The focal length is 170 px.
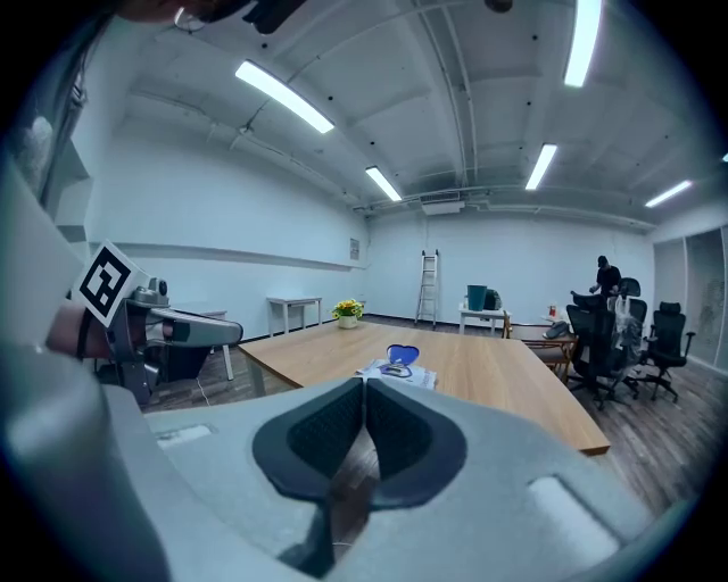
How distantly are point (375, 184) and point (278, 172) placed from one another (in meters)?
2.084

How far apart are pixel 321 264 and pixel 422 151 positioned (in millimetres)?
2975

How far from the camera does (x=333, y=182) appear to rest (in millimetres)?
3043

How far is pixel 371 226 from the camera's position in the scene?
498.7cm

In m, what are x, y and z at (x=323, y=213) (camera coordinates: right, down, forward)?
(-0.929, -1.692, 3.426)

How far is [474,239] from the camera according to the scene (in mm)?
3600

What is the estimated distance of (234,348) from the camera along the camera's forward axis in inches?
85.01

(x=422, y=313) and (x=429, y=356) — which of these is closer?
(x=429, y=356)

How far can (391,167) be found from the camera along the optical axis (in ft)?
9.955

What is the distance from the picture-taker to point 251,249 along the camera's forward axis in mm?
2265

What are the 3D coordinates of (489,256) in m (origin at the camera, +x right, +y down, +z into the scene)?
(2.831, -0.823, 3.426)

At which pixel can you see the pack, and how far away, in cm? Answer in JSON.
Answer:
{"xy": [397, 368], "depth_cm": 47.9}

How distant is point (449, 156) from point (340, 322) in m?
3.557

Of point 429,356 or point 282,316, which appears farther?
point 282,316

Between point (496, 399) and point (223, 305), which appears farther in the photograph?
point (223, 305)

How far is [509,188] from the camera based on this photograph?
107.69 inches

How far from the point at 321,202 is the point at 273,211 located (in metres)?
1.173

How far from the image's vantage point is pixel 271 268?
262.8 centimetres
